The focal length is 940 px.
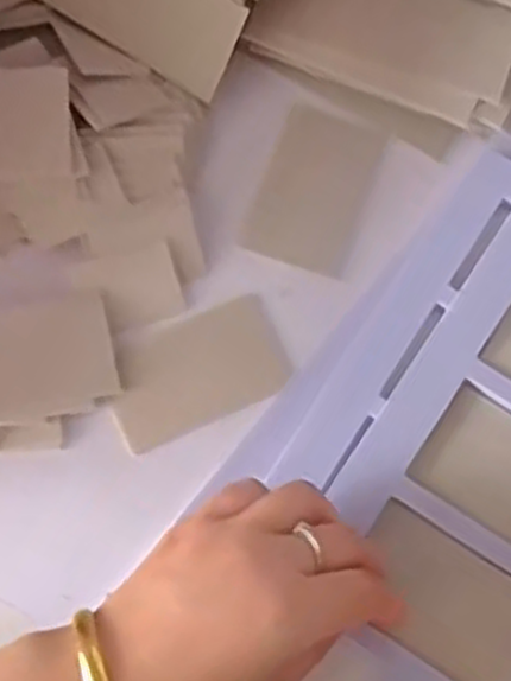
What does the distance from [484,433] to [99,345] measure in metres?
0.194

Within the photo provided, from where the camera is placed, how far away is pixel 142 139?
488 millimetres

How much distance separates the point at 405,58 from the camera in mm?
509

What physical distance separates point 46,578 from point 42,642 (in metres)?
0.122

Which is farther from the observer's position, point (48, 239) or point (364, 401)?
point (48, 239)

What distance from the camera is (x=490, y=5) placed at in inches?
19.51

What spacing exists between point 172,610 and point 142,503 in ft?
0.425

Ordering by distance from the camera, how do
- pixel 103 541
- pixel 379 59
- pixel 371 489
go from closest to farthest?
pixel 371 489 → pixel 103 541 → pixel 379 59

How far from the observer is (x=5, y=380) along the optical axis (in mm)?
471

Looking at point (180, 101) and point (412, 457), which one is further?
point (180, 101)

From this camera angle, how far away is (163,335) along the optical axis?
481mm

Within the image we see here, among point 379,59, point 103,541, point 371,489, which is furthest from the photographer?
point 379,59

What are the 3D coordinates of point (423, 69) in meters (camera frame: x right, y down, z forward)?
(0.090, -0.144, 0.507)

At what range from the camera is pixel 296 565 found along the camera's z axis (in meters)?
0.345

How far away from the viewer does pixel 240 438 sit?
1.509ft

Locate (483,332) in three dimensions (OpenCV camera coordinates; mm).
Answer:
(107, -4, 438)

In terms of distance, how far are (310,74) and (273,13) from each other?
3.6 centimetres

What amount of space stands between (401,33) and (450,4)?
29 mm

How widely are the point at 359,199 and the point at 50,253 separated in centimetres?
16.4

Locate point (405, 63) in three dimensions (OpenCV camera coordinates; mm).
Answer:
(80, -147, 509)

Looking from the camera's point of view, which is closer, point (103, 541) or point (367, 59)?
point (103, 541)

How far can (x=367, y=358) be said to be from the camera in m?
0.443

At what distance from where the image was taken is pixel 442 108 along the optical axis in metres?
0.505
